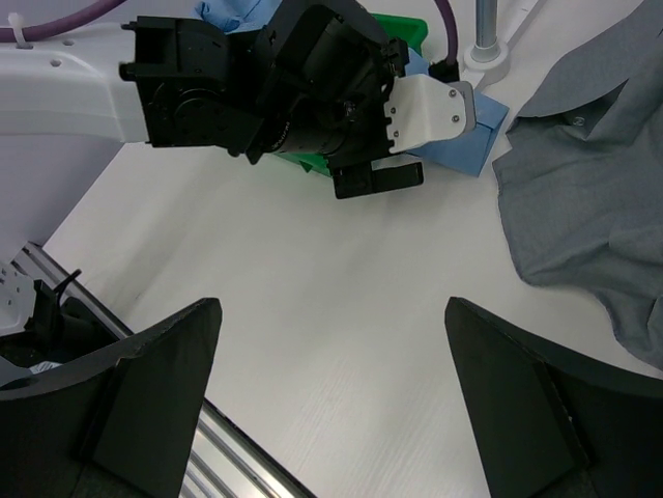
The camera is separated from the spot at x=123, y=442 by three inches.
The distance between the lens and the spot at x=332, y=281 is nineteen inches.
The z-distance from the camera to the spot at x=303, y=265 is twenty inches.
As the crow flies, the spot at x=303, y=265 to the spot at x=16, y=83 is thirteen inches.
Between the spot at x=485, y=269 and the spot at x=275, y=256, the one that lies farther from the camera is the spot at x=275, y=256.
Of the two, the spot at x=83, y=336 and the spot at x=16, y=83, the one nearest the camera is the spot at x=16, y=83.
